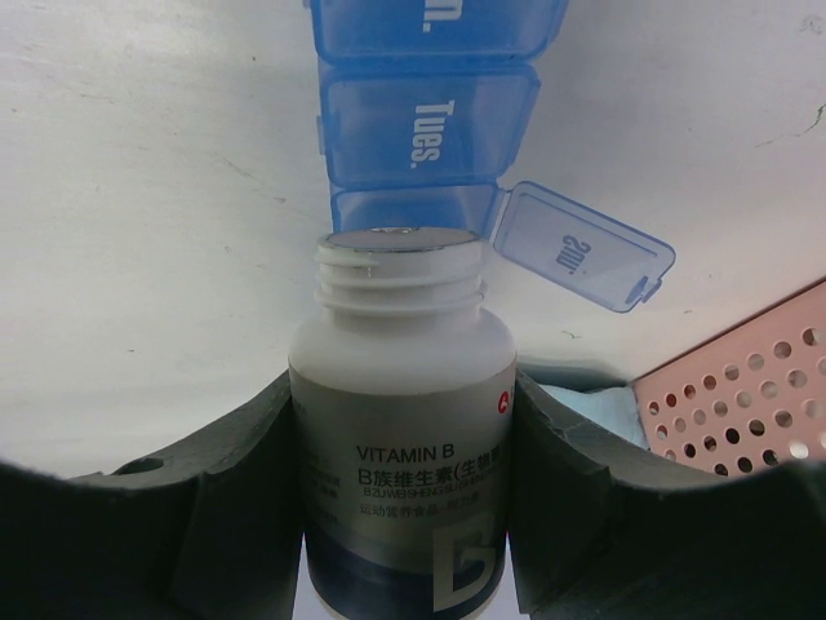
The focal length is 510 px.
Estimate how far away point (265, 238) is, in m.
0.15
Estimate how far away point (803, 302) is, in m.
0.24
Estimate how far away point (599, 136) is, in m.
0.13
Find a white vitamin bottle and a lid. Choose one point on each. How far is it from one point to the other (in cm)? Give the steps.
White vitamin bottle: at (403, 371), depth ≈ 9.0 cm
Lid: at (356, 31), depth ≈ 7.5 cm
Difference in the image plane ≈ 5.3 cm
Depth difference = 9.0 - 7.5 = 1.5 cm
Total distance = √(difference in the image plane² + depth difference²) = √(5.3² + 1.5²) = 5.5 cm
